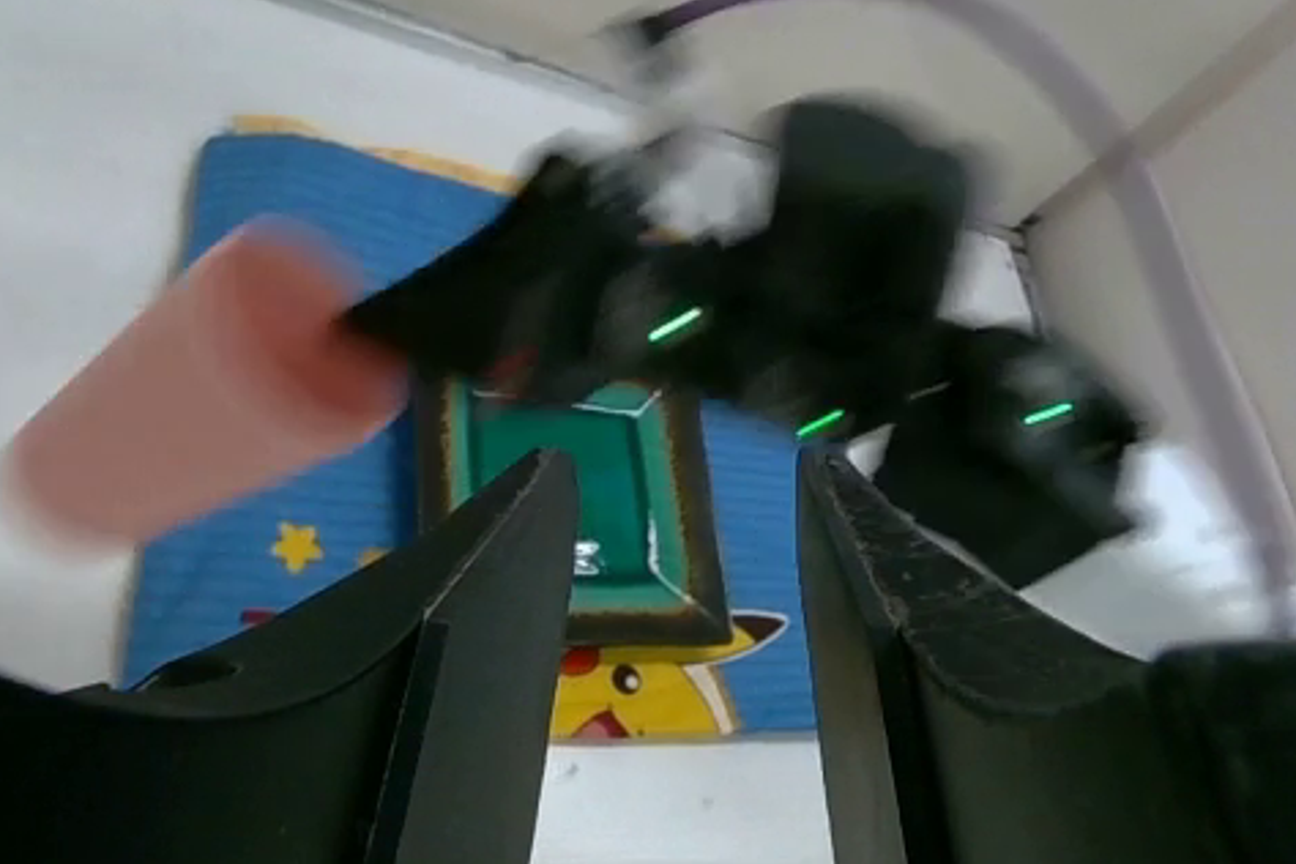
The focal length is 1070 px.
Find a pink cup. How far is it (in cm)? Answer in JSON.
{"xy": [236, 386], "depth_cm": 35.5}
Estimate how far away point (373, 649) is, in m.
0.078
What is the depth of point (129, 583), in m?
0.517
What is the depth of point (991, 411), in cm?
34.1
